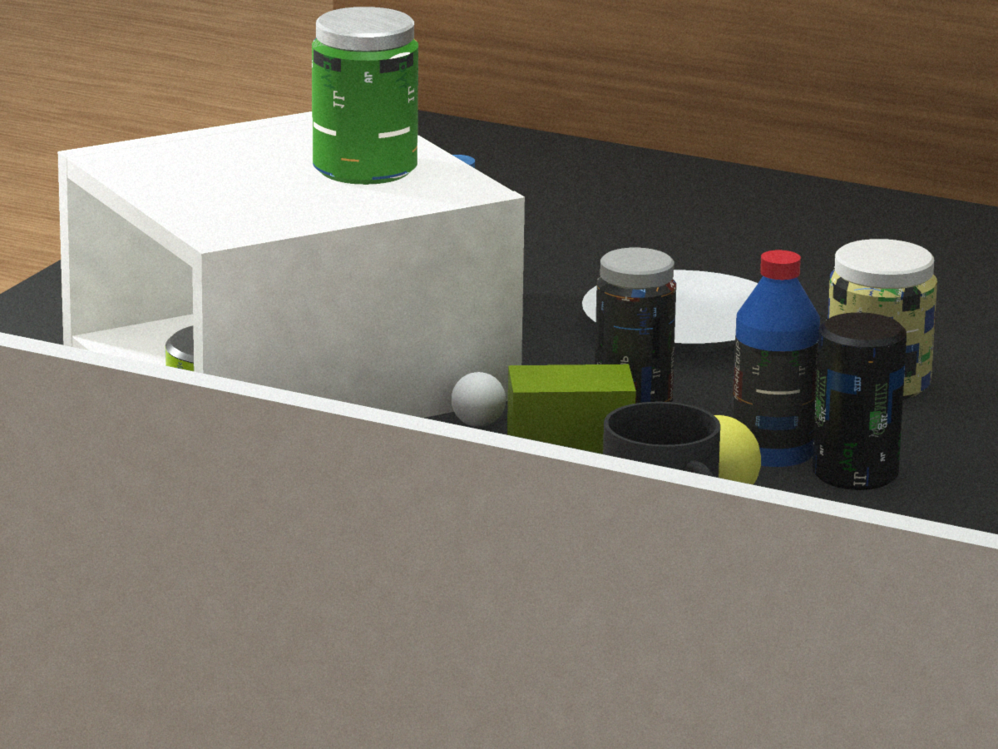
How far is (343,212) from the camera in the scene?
3.020m

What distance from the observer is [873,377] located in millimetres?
2922

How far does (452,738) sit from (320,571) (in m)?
0.140

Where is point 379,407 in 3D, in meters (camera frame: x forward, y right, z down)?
(3.056, -0.093, 0.026)

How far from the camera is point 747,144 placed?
366.0 cm

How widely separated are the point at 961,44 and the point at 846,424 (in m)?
0.698

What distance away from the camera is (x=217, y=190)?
120.64 inches

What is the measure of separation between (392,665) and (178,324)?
2.345 ft

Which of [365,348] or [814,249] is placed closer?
[365,348]

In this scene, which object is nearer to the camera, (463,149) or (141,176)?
(141,176)

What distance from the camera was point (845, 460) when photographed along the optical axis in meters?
2.949

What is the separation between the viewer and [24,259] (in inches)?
209.03

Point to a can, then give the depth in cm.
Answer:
(859,400), 292.9 cm

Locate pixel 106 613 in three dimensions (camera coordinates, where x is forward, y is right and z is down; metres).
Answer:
(2.662, -0.268, 0.163)

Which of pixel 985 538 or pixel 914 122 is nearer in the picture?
pixel 985 538

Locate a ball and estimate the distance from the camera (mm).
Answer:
(478, 399), 3039 mm

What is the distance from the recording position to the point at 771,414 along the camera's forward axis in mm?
2983

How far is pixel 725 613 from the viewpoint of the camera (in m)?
2.442

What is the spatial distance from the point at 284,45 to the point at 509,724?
3.789 meters
